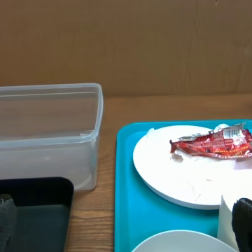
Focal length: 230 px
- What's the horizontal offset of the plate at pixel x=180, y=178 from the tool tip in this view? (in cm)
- right by 8.2 cm
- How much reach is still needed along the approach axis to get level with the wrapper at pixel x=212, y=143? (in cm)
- ~22.9 cm
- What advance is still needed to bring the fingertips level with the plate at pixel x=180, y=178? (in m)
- ~0.197 m
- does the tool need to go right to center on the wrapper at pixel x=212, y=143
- yes
